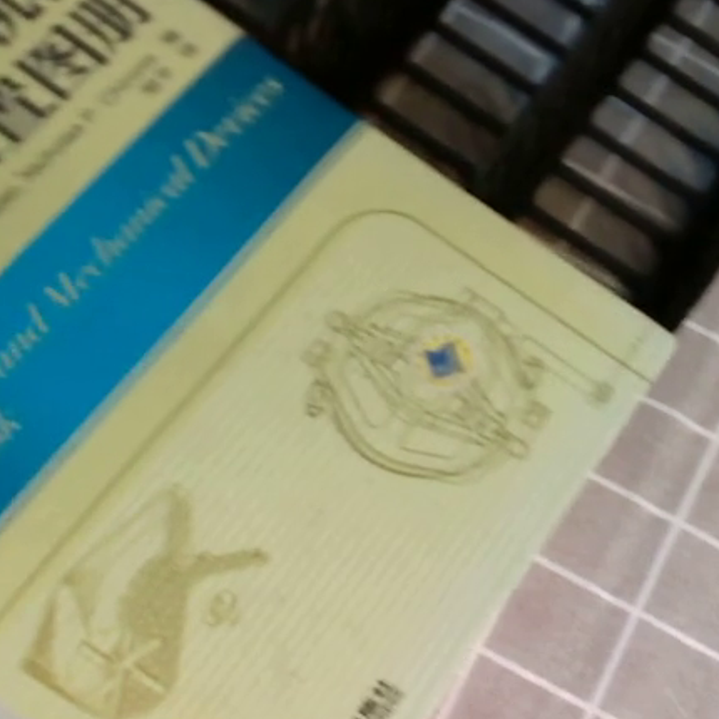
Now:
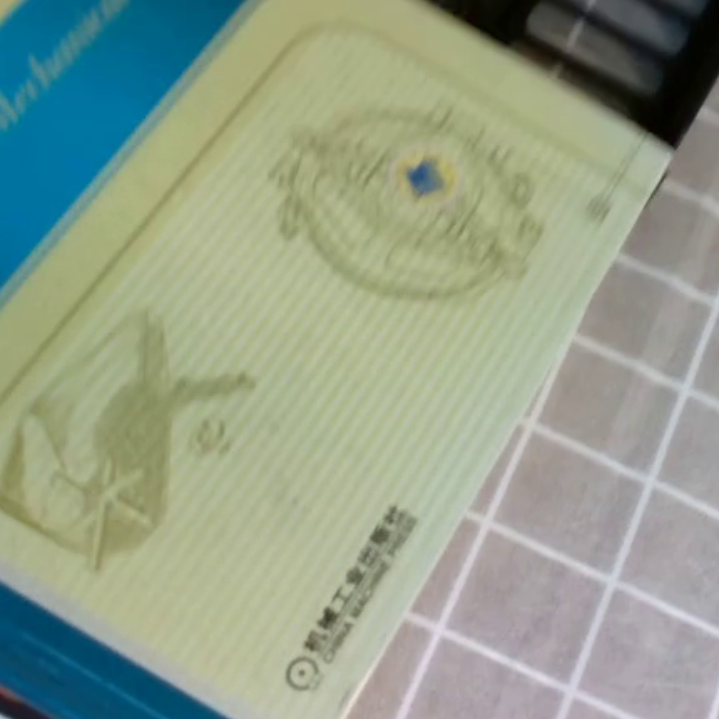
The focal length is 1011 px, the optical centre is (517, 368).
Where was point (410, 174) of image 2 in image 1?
[431, 356]
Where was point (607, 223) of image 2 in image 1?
[608, 408]
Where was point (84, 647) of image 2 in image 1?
out of view
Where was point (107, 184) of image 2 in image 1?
[149, 358]
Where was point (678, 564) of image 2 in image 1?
[658, 695]
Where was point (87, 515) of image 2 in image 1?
[107, 682]
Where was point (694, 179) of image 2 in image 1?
[703, 312]
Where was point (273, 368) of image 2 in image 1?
[288, 544]
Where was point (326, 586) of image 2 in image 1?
out of view
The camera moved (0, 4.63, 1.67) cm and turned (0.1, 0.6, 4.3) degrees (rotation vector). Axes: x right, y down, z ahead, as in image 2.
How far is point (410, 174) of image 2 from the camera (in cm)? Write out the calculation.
In image 1: (431, 356)
Lens distortion: small
Corrected for the turn = (431, 356) rotated by (-0.1, -0.6, -4.3) degrees = (420, 365)
Disparity in y = 365 - 174 = 191 px
Pixels from centre = 365 - 368 = -3 px
Depth = (focal length * move down - pixels from centre * move ahead) / disparity = (1011 * 4.63 - (-3) * 1.67) / 191 = (4680.93 - (-5.01)) / 191 = 4685.94 / 191 = 24.5 cm
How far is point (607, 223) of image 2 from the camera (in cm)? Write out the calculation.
In image 1: (608, 408)
Lens distortion: small
Corrected for the turn = (608, 408) rotated by (-0.1, -0.6, -4.3) degrees = (600, 403)
Disparity in y = 403 - 223 = 180 px
Pixels from centre = 403 - 368 = 35 px
Depth = (focal length * move down - pixels from centre * move ahead) / disparity = (1011 * 4.63 - 35 * 1.67) / 180 = (4680.93 - 58.45) / 180 = 4622.48 / 180 = 25.7 cm
